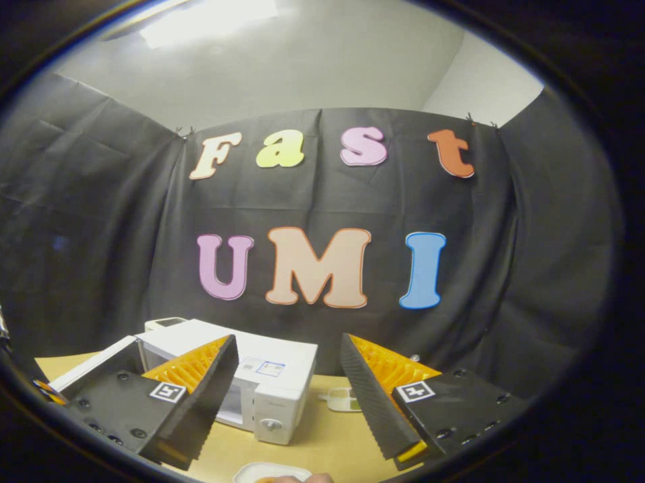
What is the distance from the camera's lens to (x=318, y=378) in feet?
2.162

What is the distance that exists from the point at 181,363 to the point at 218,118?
2315mm

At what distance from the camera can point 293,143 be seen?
877 mm

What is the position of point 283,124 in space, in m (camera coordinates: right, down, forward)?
(-0.172, -0.657, 0.908)

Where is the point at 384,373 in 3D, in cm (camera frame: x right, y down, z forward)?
(3.8, 8.2, 9.6)

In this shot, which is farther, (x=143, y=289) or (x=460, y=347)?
(x=143, y=289)

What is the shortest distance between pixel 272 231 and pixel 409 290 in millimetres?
575

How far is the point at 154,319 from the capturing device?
0.808m

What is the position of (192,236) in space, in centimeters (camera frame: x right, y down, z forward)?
(-59.2, -2.9, 86.2)

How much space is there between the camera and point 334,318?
29.13 inches

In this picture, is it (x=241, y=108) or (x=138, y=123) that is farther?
(x=241, y=108)

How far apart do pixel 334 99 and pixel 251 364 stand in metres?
2.374

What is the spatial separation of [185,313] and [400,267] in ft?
3.122

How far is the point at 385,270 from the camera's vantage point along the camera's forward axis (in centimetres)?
74.7

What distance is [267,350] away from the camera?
17.99 inches

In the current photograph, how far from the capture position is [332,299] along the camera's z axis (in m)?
0.752

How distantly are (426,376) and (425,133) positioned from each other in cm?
105.1

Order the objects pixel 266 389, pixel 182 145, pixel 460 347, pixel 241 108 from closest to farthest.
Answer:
pixel 266 389
pixel 460 347
pixel 182 145
pixel 241 108

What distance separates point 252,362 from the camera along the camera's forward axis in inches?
14.75

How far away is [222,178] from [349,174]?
0.576 meters

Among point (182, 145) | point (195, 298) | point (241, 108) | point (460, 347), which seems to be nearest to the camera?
point (460, 347)

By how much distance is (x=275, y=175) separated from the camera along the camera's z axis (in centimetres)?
85.9

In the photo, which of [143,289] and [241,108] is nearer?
[143,289]
